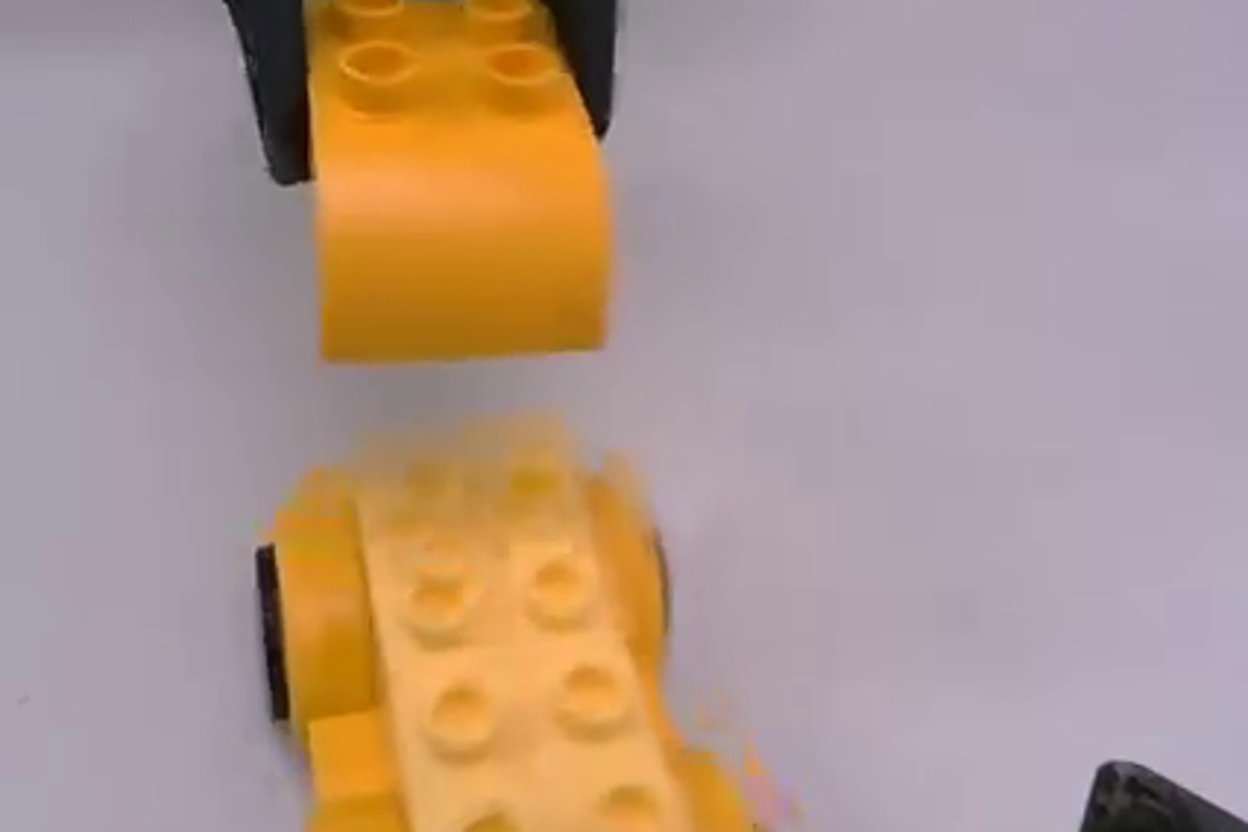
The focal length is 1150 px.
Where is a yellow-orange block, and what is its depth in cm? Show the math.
Location: (467, 238)
Edge pixels: (315, 177), (602, 162)
Span in the image = √((602 - 315)² + (177 - 162)²) = 287 px
Real span ≈ 3.0 cm
Depth = focal length · real span / span in the image = 1150 · 3.0 / 287 = 12.0 cm
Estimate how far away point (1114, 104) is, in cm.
32.7
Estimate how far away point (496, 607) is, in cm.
15.0
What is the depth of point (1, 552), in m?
0.192
